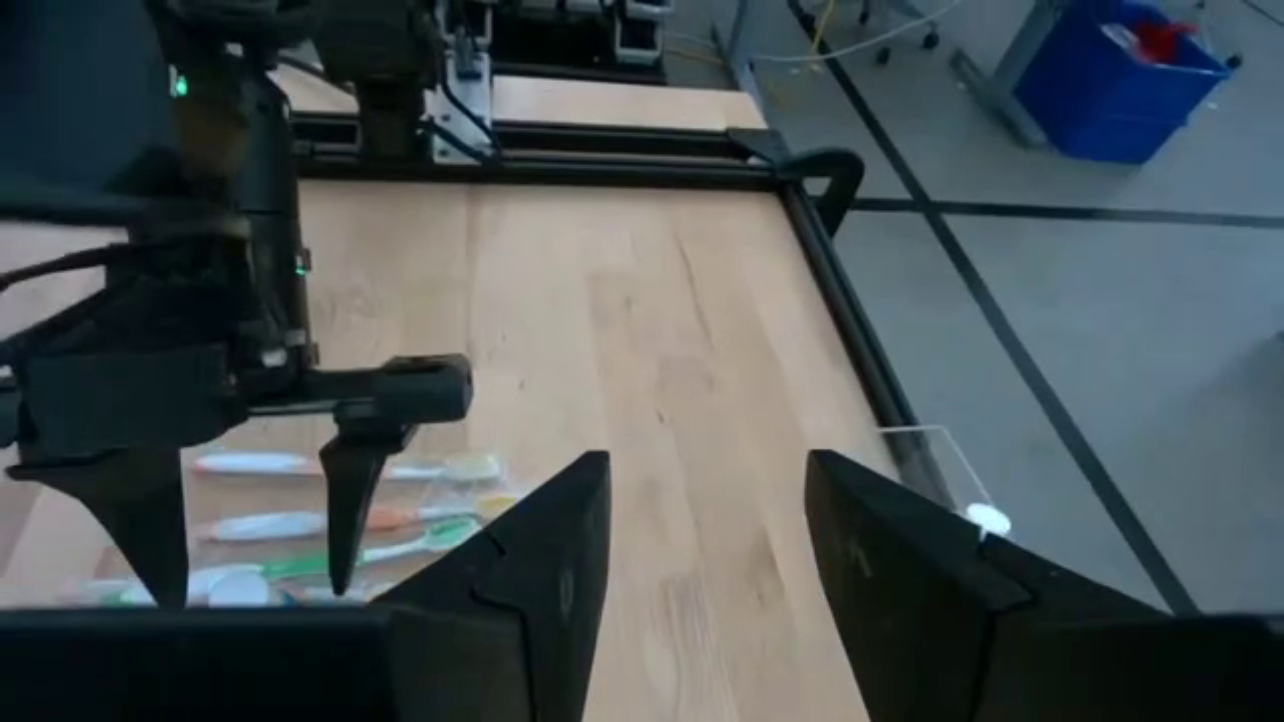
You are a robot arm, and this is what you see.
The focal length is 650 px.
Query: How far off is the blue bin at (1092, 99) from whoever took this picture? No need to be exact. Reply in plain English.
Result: The picture puts the blue bin at (1092, 99) at a depth of 242 cm.
